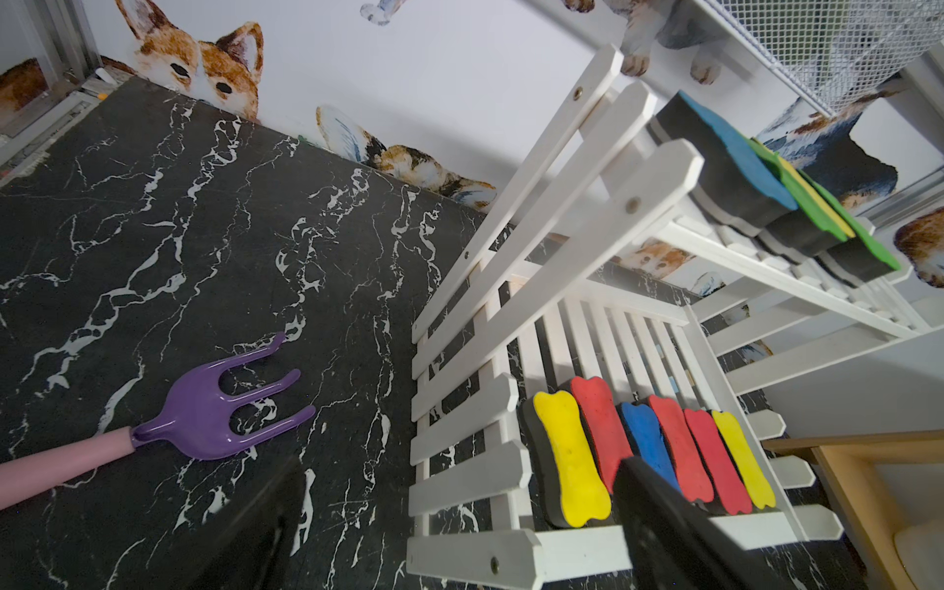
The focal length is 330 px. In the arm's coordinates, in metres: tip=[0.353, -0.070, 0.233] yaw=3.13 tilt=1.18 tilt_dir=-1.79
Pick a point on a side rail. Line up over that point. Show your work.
Side rail: at (460, 485)
Where the gripper would land: (331, 530)
Offset right in the image ≈ 0.059 m
Offset up in the image ≈ 0.019 m
Image right, in the arm's axes = (cos(yaw), sin(yaw)) = (cos(3.13), sin(3.13)) = (-1.000, 0.012)
Image up, in the arm's axes = (-sin(yaw), cos(yaw)) = (-0.012, -1.000)
Move = offset right × image right + offset up × image up = 0.059 × (-1.000, 0.012) + 0.019 × (-0.012, -1.000) = (-0.059, -0.018) m
Target = tip + move = (0.353, -0.070) + (-0.059, -0.018) = (0.294, -0.088) m
Distance to move = √((-0.059)² + (-0.018)²) = 0.062 m
Lined up before the move (within 0.02 m)? 0.062 ≥ 0.02, so no
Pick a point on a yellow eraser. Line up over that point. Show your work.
Yellow eraser: at (566, 454)
Where the gripper would land: (331, 530)
Offset right in the image ≈ 0.106 m
Offset up in the image ≈ 0.030 m
Image right, in the arm's axes = (cos(yaw), sin(yaw)) = (cos(3.13), sin(3.13)) = (-1.000, 0.012)
Image up, in the arm's axes = (-sin(yaw), cos(yaw)) = (-0.012, -1.000)
Move = offset right × image right + offset up × image up = 0.106 × (-1.000, 0.012) + 0.030 × (-0.012, -1.000) = (-0.106, -0.029) m
Target = tip + move = (0.353, -0.070) + (-0.106, -0.029) = (0.247, -0.099) m
Distance to move = √((-0.106)² + (-0.029)²) = 0.110 m
Lined up before the move (within 0.02 m)? 0.110 ≥ 0.02, so no
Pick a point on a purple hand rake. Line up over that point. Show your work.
Purple hand rake: at (215, 408)
Where the gripper would land: (331, 530)
Offset right in the image ≈ -0.104 m
Offset up in the image ≈ 0.070 m
Image right, in the arm's axes = (cos(yaw), sin(yaw)) = (cos(3.13), sin(3.13)) = (-1.000, 0.012)
Image up, in the arm's axes = (-sin(yaw), cos(yaw)) = (-0.012, -1.000)
Move = offset right × image right + offset up × image up = -0.104 × (-1.000, 0.012) + 0.070 × (-0.012, -1.000) = (0.103, -0.071) m
Target = tip + move = (0.353, -0.070) + (0.103, -0.071) = (0.456, -0.141) m
Distance to move = √(0.103² + (-0.071)²) = 0.125 m
Lined up before the move (within 0.02 m)? 0.125 ≥ 0.02, so no
